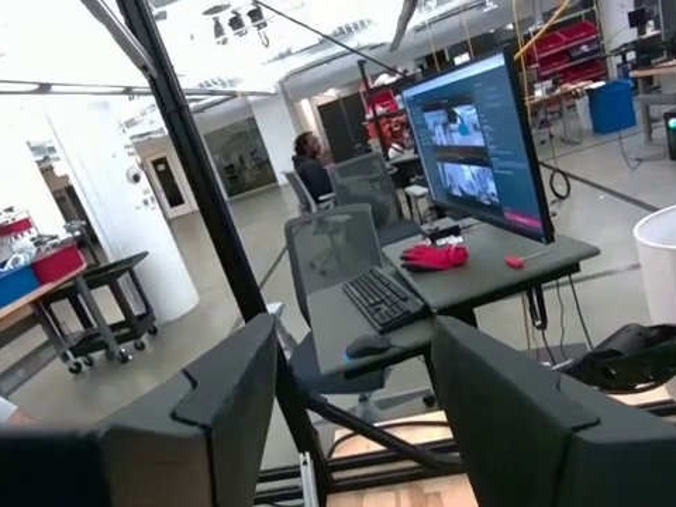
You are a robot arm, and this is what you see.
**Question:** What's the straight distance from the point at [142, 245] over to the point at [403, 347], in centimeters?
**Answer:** My estimate is 405.9 cm.

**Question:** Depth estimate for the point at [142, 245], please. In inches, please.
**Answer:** Depth: 181.4 in.

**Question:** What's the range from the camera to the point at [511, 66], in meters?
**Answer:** I'd say 0.908 m.

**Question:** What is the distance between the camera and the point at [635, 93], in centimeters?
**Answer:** Roughly 566.3 cm from the viewpoint.

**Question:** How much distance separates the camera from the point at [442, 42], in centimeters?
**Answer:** I'd estimate 547.6 cm.

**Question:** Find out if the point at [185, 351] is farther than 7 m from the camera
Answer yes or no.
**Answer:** No

